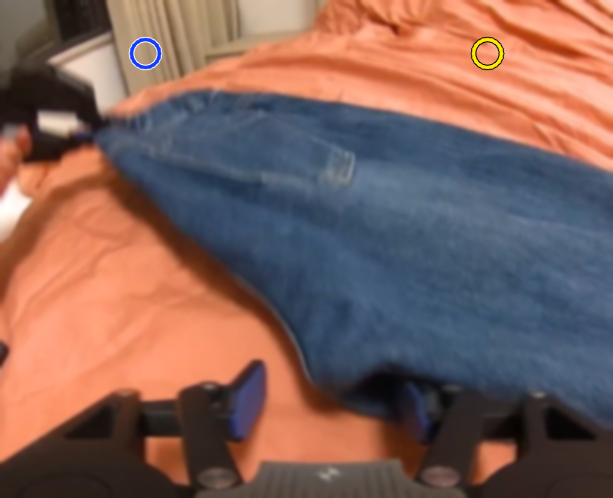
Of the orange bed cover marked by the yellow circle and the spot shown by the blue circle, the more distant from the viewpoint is the spot shown by the blue circle.
